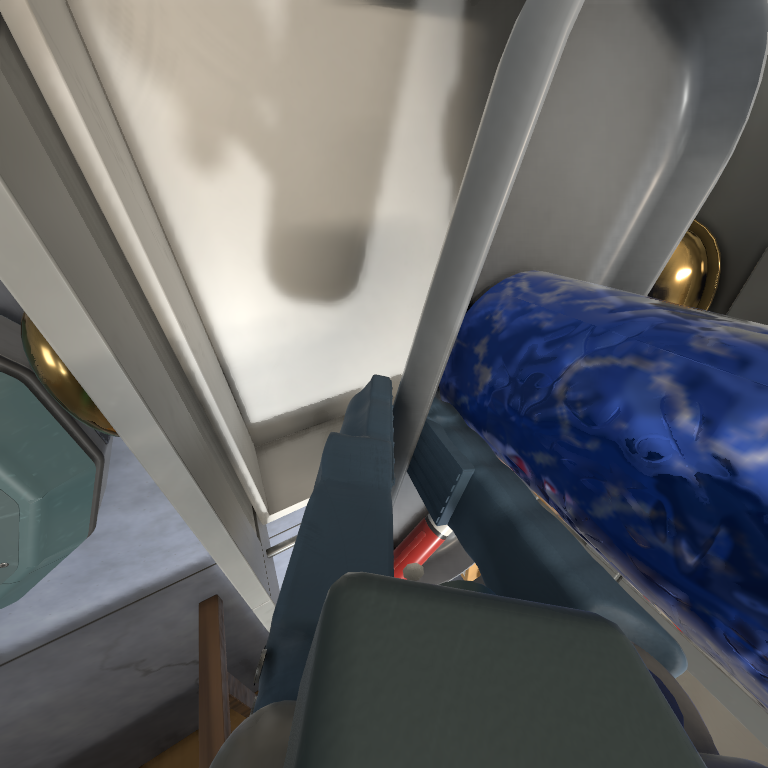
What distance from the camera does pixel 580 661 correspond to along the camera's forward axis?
0.027 metres

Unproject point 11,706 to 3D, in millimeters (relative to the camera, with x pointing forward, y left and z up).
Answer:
(726, 896, -776)

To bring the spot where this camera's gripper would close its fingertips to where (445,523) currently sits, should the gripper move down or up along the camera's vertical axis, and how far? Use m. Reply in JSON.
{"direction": "down", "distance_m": 0.040}

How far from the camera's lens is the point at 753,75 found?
106 millimetres

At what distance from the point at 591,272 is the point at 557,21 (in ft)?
0.348

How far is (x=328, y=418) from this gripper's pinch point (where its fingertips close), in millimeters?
375

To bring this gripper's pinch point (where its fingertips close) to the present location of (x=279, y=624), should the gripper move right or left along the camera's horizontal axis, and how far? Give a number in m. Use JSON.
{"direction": "left", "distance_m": 0.017}

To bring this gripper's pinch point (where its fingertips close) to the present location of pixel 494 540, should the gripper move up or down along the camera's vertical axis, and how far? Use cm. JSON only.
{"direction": "down", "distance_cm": 3.6}

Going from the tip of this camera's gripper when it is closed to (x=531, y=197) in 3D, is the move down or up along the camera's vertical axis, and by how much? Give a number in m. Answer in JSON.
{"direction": "up", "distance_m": 0.082}

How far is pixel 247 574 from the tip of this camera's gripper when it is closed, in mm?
209

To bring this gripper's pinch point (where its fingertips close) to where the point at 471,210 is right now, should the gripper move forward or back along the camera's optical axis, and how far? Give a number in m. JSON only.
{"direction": "back", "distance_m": 0.055}

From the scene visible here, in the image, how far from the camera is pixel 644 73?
11.0 centimetres

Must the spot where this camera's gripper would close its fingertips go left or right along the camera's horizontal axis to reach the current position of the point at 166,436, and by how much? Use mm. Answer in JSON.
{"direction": "left", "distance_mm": 119}

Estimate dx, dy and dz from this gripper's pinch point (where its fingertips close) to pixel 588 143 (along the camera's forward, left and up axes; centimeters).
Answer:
(-3.6, -7.7, 10.2)

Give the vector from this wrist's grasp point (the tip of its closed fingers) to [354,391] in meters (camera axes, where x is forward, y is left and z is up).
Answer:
(0.358, 0.050, -0.001)

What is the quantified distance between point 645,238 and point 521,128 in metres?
0.108

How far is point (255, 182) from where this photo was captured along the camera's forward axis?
314mm

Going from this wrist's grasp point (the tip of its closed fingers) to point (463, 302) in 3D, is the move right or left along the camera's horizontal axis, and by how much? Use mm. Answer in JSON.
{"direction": "right", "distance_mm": 25}

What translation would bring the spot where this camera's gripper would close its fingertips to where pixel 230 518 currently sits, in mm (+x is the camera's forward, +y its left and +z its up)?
(85, 121, -94)

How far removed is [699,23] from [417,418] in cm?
16.7
